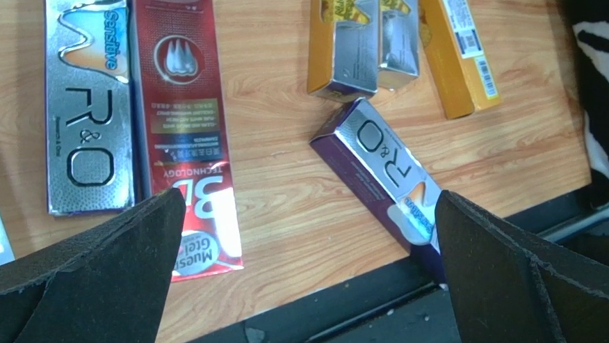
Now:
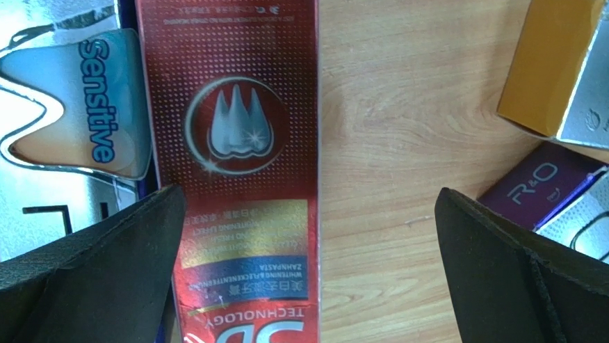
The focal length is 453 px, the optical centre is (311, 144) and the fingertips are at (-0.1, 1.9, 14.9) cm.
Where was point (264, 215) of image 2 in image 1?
[194, 107]
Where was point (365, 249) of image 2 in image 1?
[250, 171]
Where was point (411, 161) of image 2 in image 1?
[267, 116]
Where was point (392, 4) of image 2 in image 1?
[243, 35]
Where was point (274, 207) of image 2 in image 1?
[200, 103]
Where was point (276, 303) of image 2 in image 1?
[205, 164]
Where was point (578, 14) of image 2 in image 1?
[326, 30]
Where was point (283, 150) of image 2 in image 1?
[202, 73]
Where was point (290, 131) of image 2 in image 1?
[205, 65]
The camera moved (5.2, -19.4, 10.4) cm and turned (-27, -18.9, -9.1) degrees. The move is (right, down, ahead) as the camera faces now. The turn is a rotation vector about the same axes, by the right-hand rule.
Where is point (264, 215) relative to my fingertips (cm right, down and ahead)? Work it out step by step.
Match in image 1: (194, 107)
Lens distortion: small
Corrected for the turn = (194, 107) rotated by (27, 18.9, 9.1) degrees = (369, -141)
Disparity in y = -141 - 215 = -356 px
Pixels from centre = -141 - 144 = -285 px
Depth = (focal length · move down - pixels from centre · move ahead) / disparity = (453 · (-19.4) - (-285) · 10.4) / (-356) = (-8788.2 - (-2964)) / (-356) = -5824.2 / (-356) = 16.4 cm
Right of the camera = (x - centre x) · depth / focal length = (264 - 311) · 16.4 / 453 = -1.7 cm
Down from the camera = (y - centre y) · depth / focal length = (215 - 144) · 16.4 / 453 = 2.6 cm
Offset = (right, down, depth) - fingertips = (-1.7, 2.6, 16.4) - (-0.1, 1.9, 14.9) = (-1.6, 0.7, 1.5) cm
If I closed now, would that point be between the fingertips? maybe
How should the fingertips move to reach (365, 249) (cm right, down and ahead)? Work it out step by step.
Match in image 1: (250, 171)
Lens distortion: small
Corrected for the turn = (250, 171) rotated by (27, 18.9, 9.1) degrees = (420, -54)
Disparity in y = -54 - 249 = -303 px
Pixels from centre = -54 - 144 = -198 px
Depth = (focal length · move down - pixels from centre · move ahead) / disparity = (453 · (-19.4) - (-198) · 10.4) / (-303) = (-8788.2 - (-2059.2)) / (-303) = -6729 / (-303) = 22.2 cm
Right of the camera = (x - centre x) · depth / focal length = (365 - 311) · 22.2 / 453 = 2.6 cm
Down from the camera = (y - centre y) · depth / focal length = (249 - 144) · 22.2 / 453 = 5.1 cm
Offset = (right, down, depth) - fingertips = (2.6, 5.1, 22.2) - (-0.1, 1.9, 14.9) = (2.7, 3.2, 7.3) cm
If I closed now, would that point be between the fingertips? no
